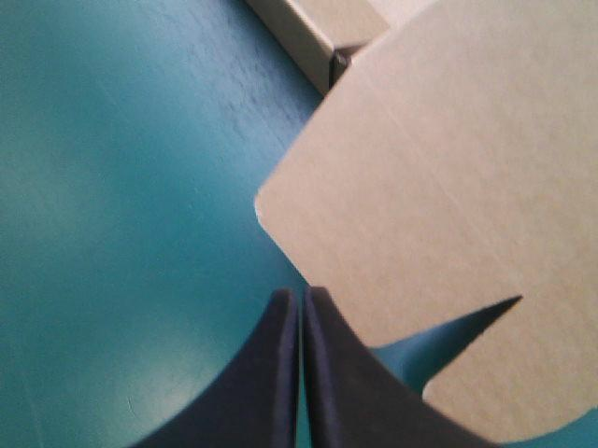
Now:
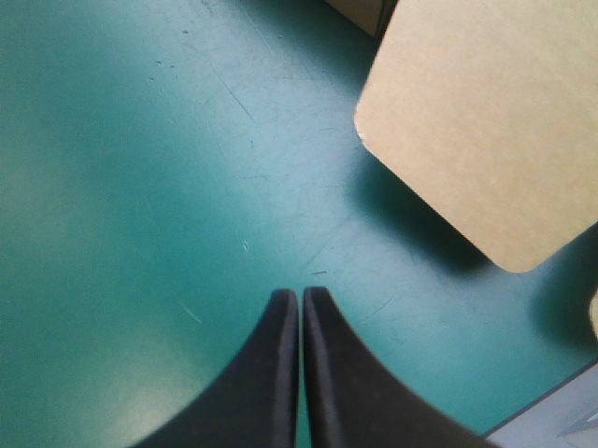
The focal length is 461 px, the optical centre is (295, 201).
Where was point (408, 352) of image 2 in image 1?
out of view
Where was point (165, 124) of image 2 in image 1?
[206, 251]
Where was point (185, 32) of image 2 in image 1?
[218, 158]
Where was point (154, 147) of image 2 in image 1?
[197, 273]
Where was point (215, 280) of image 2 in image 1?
hidden
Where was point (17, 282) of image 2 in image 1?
[82, 405]
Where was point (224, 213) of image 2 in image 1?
hidden
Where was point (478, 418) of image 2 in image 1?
out of view
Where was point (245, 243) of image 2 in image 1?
hidden
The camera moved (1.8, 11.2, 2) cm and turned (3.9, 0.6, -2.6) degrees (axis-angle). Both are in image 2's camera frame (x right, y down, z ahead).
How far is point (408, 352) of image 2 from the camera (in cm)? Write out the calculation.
Same point in image 1: out of view, so can't triangulate
Estimated depth ≈ 28.3 cm
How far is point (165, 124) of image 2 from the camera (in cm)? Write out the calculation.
Same point in image 1: (206, 251)
Lens distortion: small
Without the rotation = (206, 251) rotated by (-3.9, -0.6, 2.6) degrees = (197, 279)
Shift in y = 279 - 124 = 155 px
Pixels from centre = 279 - 201 = 78 px
Depth = (focal length · move down - pixels from centre · move ahead) / shift = (461 · 11.2 - 78 · 2) / 155 = (5163.2 - 156) / 155 = 5007.2 / 155 = 32.3 cm
